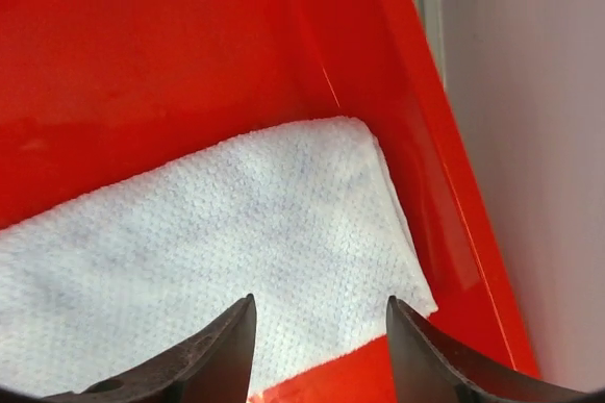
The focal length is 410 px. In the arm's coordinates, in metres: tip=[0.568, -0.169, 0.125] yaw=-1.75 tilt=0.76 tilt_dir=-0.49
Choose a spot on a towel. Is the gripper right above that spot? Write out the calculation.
Towel: pixel (283, 213)
Spot straight below the gripper: (280, 267)
Error right in the picture: about 0.002 m
Error up in the picture: about 0.030 m
Picture right, in the arm's axes = (cos(yaw), sin(yaw)) = (cos(-1.75), sin(-1.75)) = (-0.178, -0.984)
Picture up, in the arm's axes = (-sin(yaw), cos(yaw)) = (0.984, -0.178)
Move = error right * picture right + error up * picture up = 0.002 * (-0.178, -0.984) + 0.030 * (0.984, -0.178) = (0.029, -0.007) m
Goal = tip + move = (0.568, -0.169) + (0.029, -0.007) = (0.597, -0.176) m
Length of the move = sqrt(0.029^2 + (-0.007)^2) = 0.030 m
Lined up (within 0.02 m)? 0.030 >= 0.02, so no
